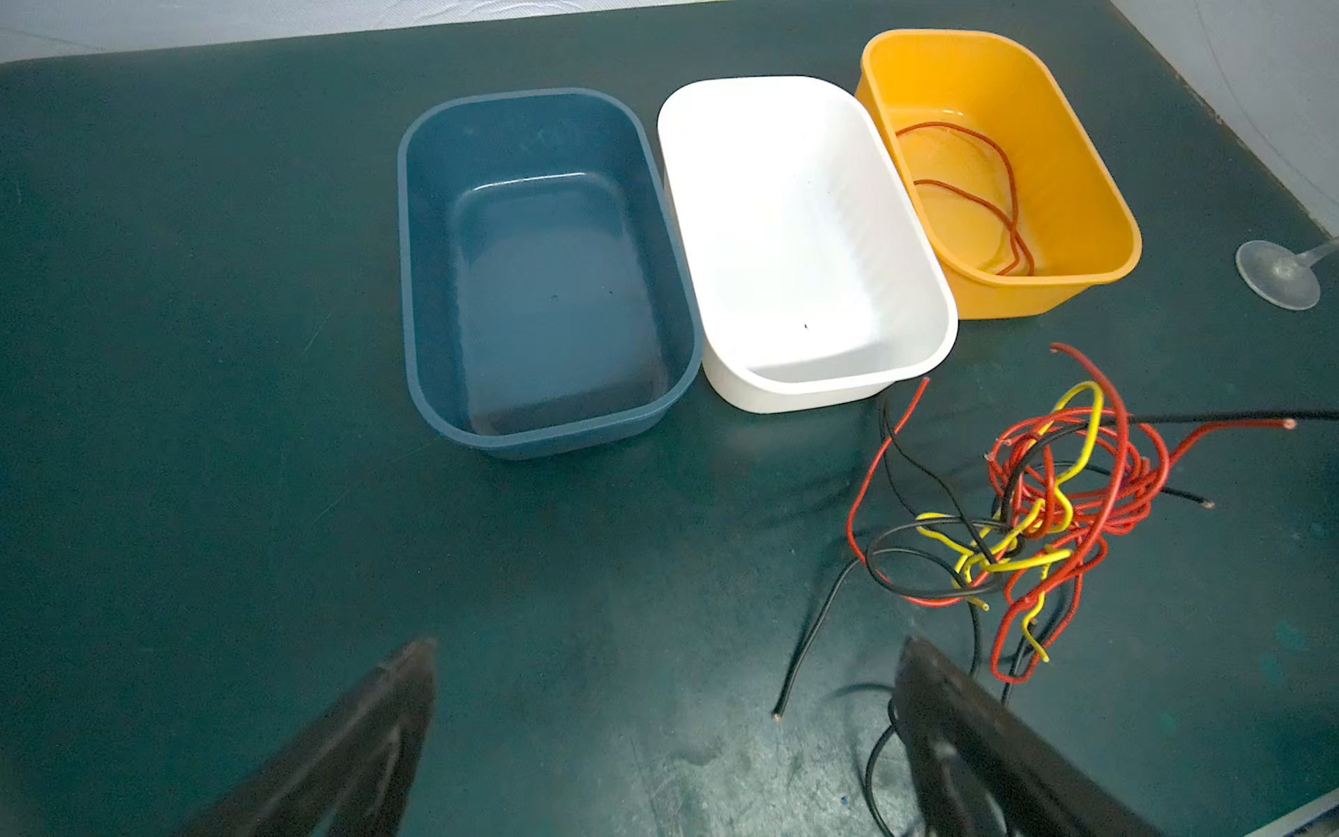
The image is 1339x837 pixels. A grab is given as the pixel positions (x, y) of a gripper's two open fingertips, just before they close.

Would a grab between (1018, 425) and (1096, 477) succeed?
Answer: Yes

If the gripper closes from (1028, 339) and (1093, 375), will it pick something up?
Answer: No

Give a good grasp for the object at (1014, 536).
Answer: [[1013, 419], [1100, 467]]

